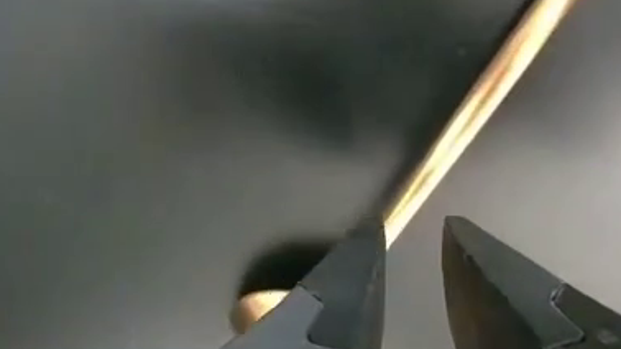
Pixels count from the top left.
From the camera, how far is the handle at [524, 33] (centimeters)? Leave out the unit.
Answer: 11.3
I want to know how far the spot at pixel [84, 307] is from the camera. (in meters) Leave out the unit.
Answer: 0.165
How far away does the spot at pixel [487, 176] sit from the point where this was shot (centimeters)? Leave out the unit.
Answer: 13.3
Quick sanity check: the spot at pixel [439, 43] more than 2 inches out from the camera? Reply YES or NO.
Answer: YES
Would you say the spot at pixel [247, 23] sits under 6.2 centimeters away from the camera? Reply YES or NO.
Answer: NO
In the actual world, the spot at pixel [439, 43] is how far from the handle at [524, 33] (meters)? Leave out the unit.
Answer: 0.019
